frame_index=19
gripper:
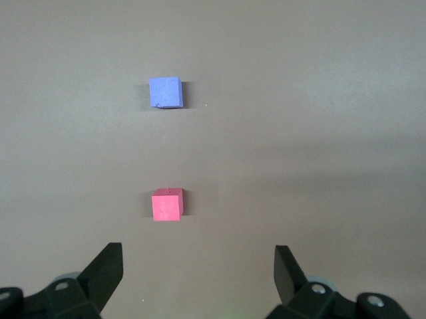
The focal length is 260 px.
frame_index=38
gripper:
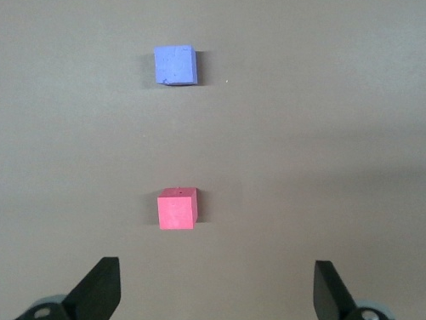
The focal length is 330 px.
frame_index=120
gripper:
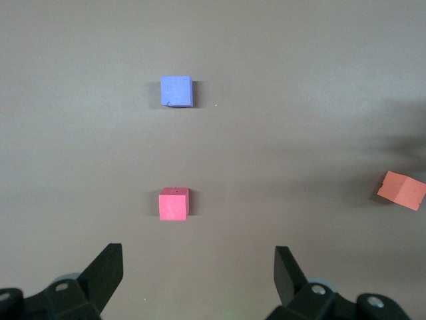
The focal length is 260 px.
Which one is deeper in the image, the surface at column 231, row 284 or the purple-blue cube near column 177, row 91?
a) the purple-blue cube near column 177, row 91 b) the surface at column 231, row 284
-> b) the surface at column 231, row 284
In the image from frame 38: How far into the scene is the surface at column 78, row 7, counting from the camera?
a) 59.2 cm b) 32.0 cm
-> a) 59.2 cm
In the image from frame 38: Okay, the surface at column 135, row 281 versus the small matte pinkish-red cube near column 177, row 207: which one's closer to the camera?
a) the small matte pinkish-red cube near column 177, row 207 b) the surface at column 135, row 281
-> a) the small matte pinkish-red cube near column 177, row 207
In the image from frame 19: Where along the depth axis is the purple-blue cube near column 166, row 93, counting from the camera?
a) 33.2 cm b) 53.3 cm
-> b) 53.3 cm
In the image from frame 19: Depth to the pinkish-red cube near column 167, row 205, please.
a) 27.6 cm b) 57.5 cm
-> b) 57.5 cm
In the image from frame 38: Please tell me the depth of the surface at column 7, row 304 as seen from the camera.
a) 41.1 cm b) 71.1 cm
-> b) 71.1 cm
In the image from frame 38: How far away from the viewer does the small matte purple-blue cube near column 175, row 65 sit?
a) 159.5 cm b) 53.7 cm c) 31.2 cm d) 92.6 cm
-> b) 53.7 cm
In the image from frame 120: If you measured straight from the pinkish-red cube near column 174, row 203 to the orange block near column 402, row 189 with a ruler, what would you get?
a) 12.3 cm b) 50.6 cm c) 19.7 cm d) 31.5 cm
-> b) 50.6 cm
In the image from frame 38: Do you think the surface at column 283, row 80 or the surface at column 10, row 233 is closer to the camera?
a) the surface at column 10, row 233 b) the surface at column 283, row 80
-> b) the surface at column 283, row 80
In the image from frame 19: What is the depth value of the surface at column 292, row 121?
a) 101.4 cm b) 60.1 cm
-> b) 60.1 cm
